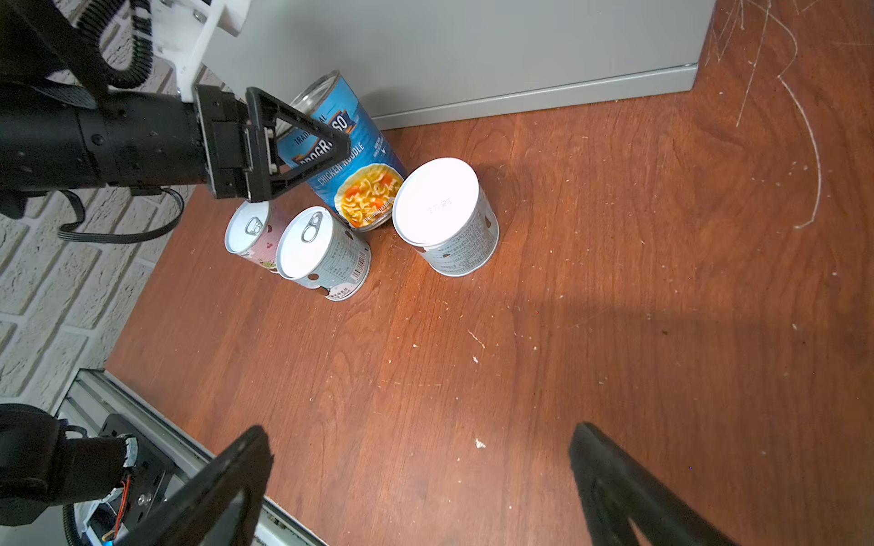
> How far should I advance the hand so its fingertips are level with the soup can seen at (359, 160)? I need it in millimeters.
approx. 215 mm
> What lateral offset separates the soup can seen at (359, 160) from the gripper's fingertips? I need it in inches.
left: 1.9 in
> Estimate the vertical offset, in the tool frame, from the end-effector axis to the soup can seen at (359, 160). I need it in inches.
up: 1.7 in
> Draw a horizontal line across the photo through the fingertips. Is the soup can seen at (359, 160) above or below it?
above
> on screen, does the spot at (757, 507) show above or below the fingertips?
below
